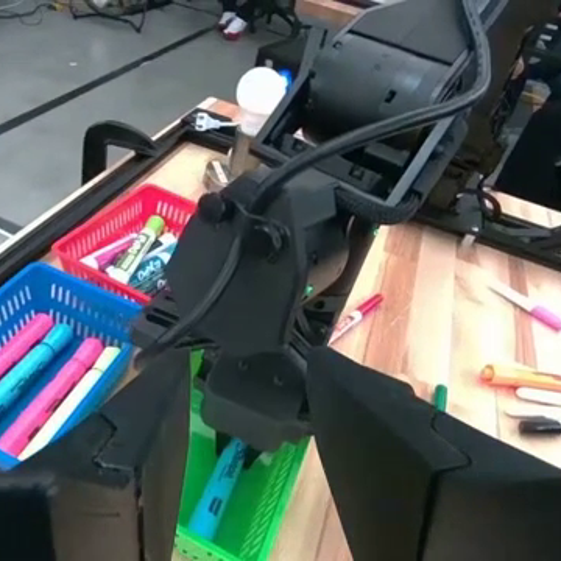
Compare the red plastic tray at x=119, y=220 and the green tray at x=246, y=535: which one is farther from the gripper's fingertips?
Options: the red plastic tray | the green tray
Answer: the red plastic tray
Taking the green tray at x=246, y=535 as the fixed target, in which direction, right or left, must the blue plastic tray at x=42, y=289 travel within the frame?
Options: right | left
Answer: right
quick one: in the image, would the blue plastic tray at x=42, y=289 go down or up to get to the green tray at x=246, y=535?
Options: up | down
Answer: down
